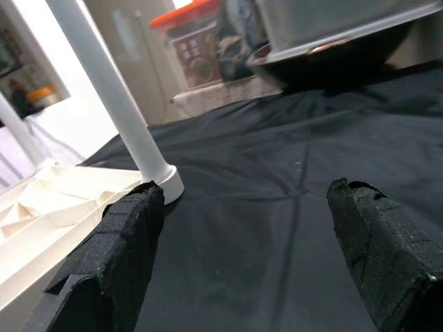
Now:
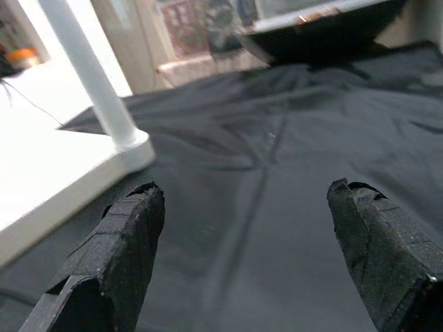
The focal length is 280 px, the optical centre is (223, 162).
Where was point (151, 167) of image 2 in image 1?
[181, 199]
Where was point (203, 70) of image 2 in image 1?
[217, 98]
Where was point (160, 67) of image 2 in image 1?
[174, 97]
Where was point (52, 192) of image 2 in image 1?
hidden
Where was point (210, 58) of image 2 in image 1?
[222, 87]
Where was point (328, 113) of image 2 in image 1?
[351, 138]
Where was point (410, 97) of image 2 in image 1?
[432, 120]
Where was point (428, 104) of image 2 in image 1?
out of view
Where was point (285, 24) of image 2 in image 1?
[296, 53]
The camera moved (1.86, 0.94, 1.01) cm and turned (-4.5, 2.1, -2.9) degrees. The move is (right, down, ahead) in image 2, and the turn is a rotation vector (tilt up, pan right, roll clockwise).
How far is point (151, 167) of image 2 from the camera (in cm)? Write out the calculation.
In image 1: (181, 199)
Lens distortion: small
With the camera's turn undone = (181, 199) rotated by (4.5, -2.1, 2.9) degrees = (170, 175)
Parallax in x = 170 - 151 = 19 px
Pixels from centre = 170 - 223 = -53 px
Depth = (focal length · move right - pixels from centre · move ahead) / parallax = (280 · 1.86 - (-53) · 1.01) / 19 = (520.8 - (-53.53)) / 19 = 574.33 / 19 = 30.2 cm
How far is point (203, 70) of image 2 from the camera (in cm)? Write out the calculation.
In image 1: (217, 98)
Lens distortion: small
With the camera's turn undone = (217, 98) rotated by (4.5, -2.1, 2.9) degrees = (210, 74)
Parallax in x = 210 - 203 = 7 px, too small to triangulate
Depth by eye ≈ 93.3 cm
